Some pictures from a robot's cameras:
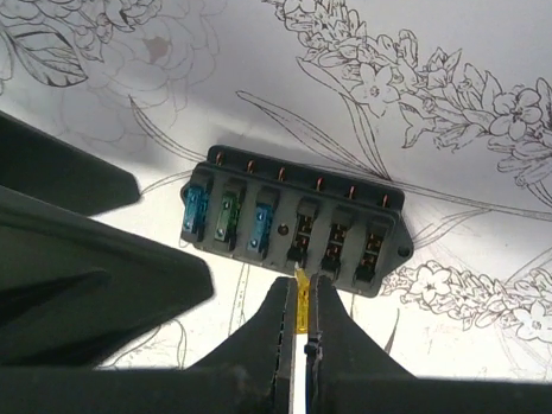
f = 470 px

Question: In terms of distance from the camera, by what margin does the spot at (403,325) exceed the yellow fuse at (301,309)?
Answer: 4.4 in

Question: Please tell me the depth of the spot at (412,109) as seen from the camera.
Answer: 8.1 in

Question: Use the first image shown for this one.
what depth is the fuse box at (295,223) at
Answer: 7.9 in

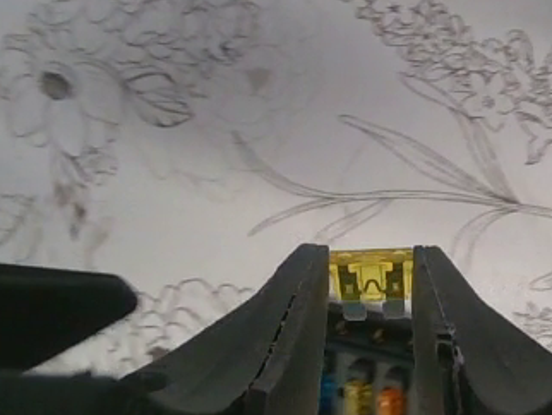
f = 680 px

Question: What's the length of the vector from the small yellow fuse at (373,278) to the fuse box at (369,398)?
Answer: 4.8 in

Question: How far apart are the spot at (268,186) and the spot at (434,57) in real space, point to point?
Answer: 3.8 in

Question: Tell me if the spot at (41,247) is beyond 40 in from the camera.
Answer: no

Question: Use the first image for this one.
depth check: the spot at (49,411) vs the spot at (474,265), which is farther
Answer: the spot at (474,265)

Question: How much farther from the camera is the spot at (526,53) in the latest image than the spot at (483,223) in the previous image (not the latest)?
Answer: 1.3 in

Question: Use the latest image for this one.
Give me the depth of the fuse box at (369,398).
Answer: 10.2 in

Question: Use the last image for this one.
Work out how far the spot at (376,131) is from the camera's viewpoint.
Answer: 10.9 in

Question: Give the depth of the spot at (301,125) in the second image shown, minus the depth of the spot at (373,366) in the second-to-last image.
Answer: 8.6 in

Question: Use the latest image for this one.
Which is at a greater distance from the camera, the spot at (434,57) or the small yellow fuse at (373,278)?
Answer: the spot at (434,57)

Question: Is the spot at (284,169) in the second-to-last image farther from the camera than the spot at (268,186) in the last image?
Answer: no

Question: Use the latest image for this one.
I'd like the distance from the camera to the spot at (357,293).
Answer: 6.1 in

